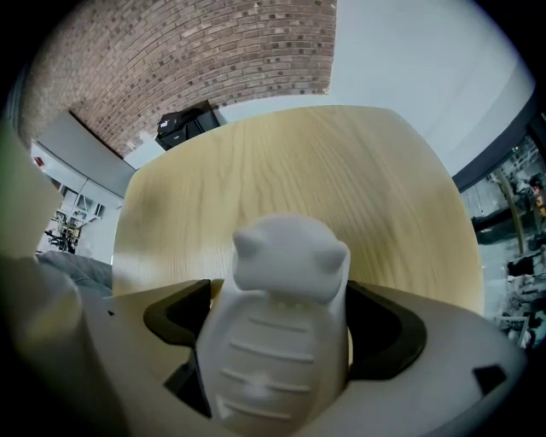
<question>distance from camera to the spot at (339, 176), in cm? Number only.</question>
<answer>12.8</answer>
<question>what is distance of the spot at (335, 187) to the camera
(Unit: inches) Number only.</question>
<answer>4.9</answer>
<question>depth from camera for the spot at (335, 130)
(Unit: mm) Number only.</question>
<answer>156</answer>
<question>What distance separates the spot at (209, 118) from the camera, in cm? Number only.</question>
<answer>87.8</answer>
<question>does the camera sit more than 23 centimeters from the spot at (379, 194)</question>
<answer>no</answer>
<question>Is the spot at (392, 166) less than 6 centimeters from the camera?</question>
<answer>no</answer>
